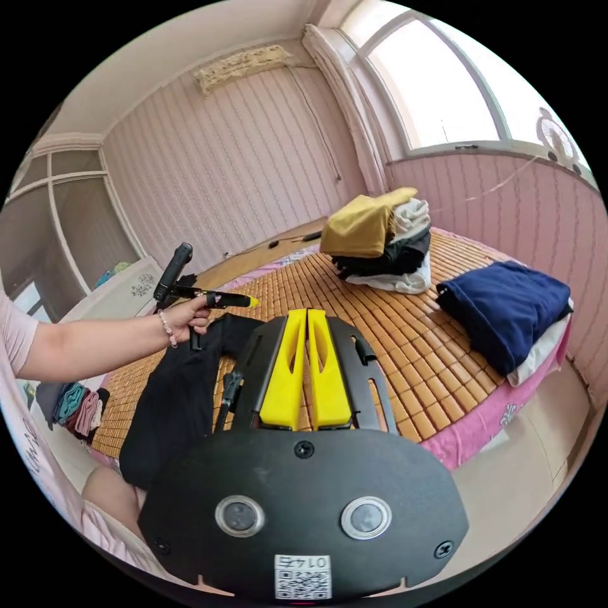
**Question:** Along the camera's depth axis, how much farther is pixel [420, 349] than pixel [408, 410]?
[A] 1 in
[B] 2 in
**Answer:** B

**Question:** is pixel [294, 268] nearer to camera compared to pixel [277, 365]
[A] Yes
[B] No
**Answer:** B

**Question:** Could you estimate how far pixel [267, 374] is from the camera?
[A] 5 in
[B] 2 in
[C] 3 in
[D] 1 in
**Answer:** C

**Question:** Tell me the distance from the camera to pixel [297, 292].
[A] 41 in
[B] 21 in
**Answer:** B

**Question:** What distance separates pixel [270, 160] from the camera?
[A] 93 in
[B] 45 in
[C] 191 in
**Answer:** B

